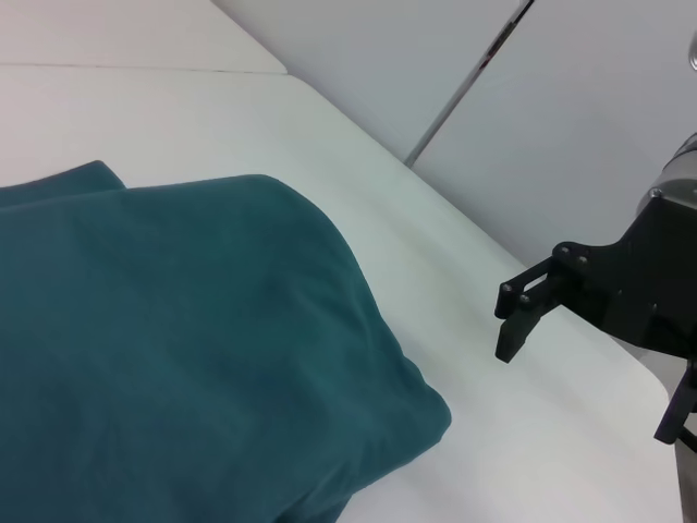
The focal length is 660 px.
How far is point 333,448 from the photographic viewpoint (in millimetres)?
265

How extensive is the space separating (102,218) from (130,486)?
0.12 m

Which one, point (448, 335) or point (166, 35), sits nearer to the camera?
point (448, 335)

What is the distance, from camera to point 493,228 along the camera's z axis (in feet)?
2.63

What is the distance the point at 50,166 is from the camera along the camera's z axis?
0.40m

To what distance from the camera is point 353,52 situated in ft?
2.70

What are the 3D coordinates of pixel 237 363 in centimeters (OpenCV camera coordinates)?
(-4.2, 4.0, 27.4)

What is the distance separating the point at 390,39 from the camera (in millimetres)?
803

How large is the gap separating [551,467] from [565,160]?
38.8 cm

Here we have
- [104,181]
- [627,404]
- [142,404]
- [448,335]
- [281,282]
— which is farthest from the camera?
[627,404]

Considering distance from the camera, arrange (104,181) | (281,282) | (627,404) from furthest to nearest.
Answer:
(627,404) → (104,181) → (281,282)

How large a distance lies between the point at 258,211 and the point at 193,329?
3.05 inches

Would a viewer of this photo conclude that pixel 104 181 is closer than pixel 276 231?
No

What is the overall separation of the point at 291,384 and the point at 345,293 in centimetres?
6.2

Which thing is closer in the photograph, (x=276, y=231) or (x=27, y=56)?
(x=276, y=231)

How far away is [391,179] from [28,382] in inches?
22.46

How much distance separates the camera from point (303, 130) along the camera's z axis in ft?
2.31

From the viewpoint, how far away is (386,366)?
330 millimetres

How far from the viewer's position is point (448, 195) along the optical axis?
815 millimetres

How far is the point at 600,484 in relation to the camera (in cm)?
48.9

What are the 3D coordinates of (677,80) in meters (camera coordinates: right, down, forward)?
(0.335, -0.185, 0.666)

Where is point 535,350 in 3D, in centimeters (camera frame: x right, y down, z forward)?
(17.7, 7.7, 60.8)

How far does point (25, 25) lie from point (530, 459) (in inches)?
19.41
